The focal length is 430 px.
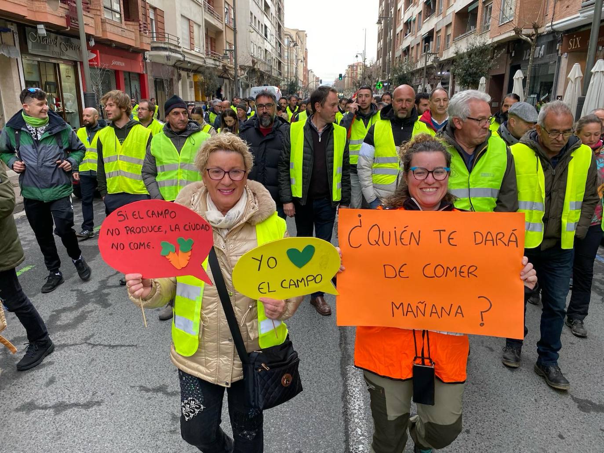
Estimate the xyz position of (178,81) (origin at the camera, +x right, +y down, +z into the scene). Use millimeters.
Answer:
(-8704, -10203, 30453)

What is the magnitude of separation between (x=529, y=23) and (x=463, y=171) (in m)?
22.3

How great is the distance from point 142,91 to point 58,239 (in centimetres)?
2162

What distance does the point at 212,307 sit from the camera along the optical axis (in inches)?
75.7

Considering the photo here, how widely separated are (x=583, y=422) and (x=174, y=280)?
2.71 metres

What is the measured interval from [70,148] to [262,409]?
4093 millimetres

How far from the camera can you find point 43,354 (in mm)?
3471

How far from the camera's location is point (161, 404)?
9.52ft

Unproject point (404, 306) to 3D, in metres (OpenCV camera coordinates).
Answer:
(0.45, 0.35, 1.88)

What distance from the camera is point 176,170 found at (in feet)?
14.0

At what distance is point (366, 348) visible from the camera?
2.05 metres

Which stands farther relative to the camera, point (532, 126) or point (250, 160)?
point (532, 126)

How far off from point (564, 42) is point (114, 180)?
63.3 ft

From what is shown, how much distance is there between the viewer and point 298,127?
4438mm

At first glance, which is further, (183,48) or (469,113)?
(183,48)

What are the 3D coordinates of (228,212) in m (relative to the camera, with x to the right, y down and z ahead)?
(-0.33, -0.06, 1.93)

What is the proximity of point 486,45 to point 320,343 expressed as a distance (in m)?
24.9

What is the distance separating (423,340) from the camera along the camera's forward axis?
1.98 metres

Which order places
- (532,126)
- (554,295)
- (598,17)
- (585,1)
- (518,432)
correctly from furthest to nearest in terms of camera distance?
1. (585,1)
2. (598,17)
3. (532,126)
4. (554,295)
5. (518,432)

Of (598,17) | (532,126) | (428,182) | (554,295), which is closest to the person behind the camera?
(428,182)

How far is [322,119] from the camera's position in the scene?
4383 mm

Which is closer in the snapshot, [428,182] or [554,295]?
[428,182]

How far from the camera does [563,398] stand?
304cm
